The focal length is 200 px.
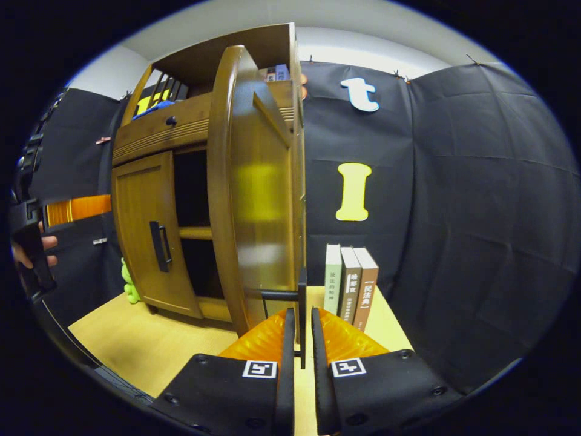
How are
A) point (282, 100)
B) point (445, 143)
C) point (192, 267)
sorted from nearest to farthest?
1. point (282, 100)
2. point (192, 267)
3. point (445, 143)

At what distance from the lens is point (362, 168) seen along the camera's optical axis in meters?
0.897

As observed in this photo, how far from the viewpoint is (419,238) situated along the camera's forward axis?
874mm

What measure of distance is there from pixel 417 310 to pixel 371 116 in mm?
1237

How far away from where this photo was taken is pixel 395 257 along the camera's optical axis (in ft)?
3.277

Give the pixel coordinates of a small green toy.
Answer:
(130, 284)

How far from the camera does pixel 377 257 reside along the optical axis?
3.271ft

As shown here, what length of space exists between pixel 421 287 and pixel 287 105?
109.0 cm

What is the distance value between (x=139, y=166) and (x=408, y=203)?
1192mm

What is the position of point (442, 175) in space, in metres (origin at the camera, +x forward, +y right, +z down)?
(0.706, 0.734, -0.239)

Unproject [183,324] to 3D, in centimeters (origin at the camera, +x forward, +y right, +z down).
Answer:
(50.8, -38.3, 41.9)

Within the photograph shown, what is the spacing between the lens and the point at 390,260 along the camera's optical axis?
1003 mm

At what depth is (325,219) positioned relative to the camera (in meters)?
0.948

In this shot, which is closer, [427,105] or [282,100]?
[282,100]

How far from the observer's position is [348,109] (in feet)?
2.744

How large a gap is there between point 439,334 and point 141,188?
4.443 feet

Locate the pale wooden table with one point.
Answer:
(151,345)

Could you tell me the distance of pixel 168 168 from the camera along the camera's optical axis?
36.6 centimetres

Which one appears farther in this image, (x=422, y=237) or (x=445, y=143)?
(x=422, y=237)
